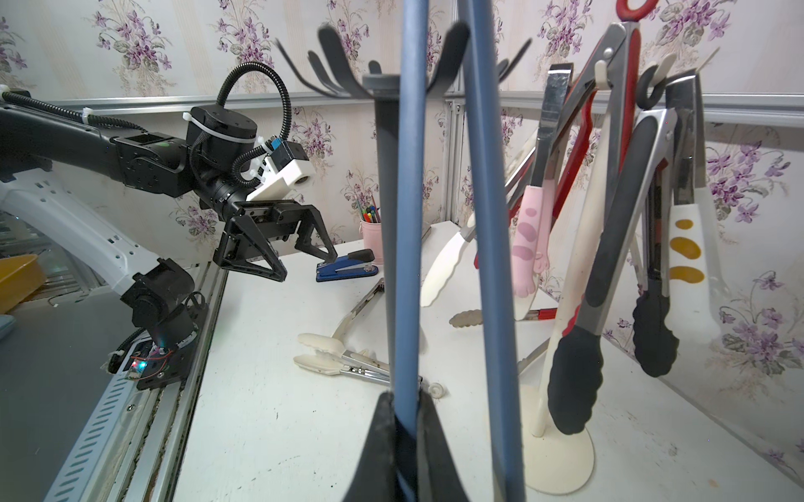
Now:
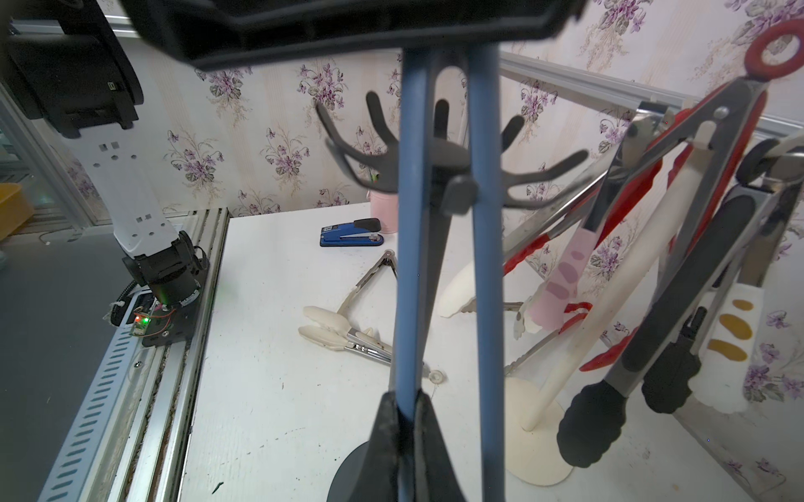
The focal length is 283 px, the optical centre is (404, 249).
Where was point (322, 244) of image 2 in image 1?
[318, 279]
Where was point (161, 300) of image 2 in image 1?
[158, 344]
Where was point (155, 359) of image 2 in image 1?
[149, 402]
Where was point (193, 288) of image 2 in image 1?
[190, 329]
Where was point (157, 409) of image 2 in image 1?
[146, 452]
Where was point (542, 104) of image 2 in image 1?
[511, 128]
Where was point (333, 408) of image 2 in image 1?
[330, 433]
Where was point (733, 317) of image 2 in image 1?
[680, 239]
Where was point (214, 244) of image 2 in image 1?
[214, 291]
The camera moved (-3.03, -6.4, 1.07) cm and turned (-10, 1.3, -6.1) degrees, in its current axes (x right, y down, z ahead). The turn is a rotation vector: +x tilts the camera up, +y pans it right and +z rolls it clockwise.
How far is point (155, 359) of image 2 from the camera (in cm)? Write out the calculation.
Match in image 1: (149, 402)
Lens distortion: small, but non-square pixels can throw off triangulation
Depth by eye ≈ 45.1 cm
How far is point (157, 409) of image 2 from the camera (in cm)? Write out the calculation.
Match in image 1: (146, 452)
Lens distortion: small, but non-square pixels can throw off triangulation
Depth by eye ≈ 40.0 cm
